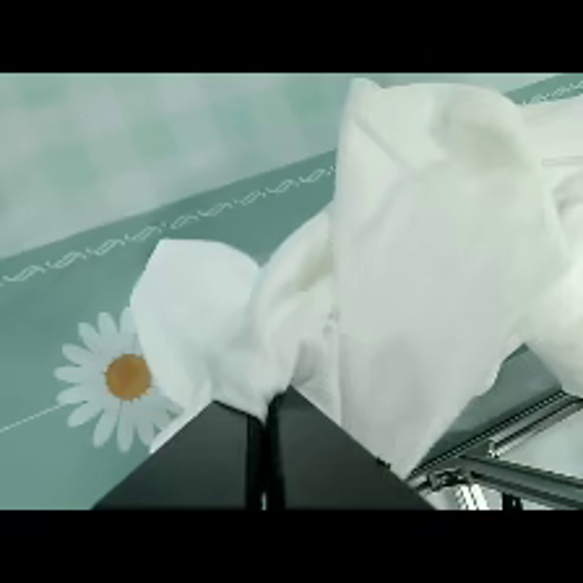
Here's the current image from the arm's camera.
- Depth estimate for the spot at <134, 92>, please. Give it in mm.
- Around 556 mm.
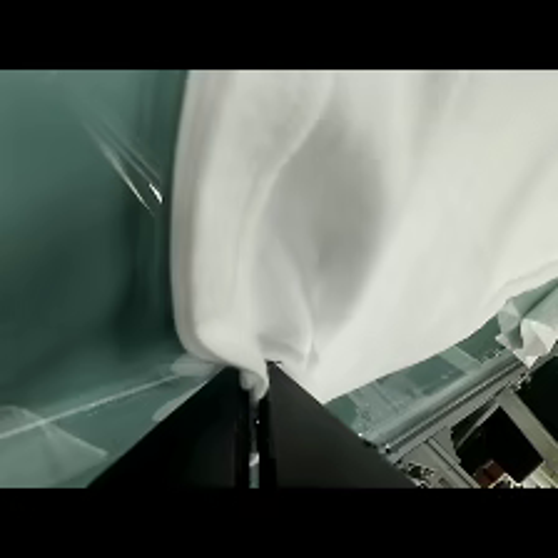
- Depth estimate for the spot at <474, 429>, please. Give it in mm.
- Around 671 mm.
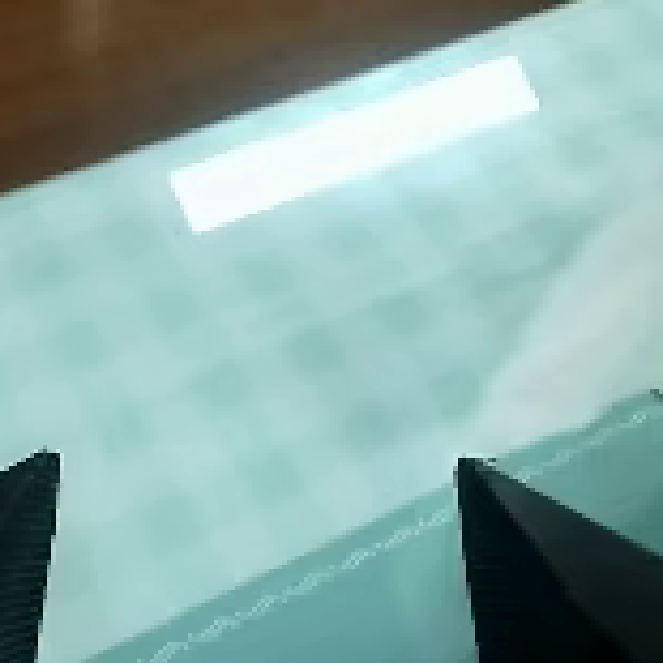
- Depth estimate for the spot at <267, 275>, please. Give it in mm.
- Around 782 mm.
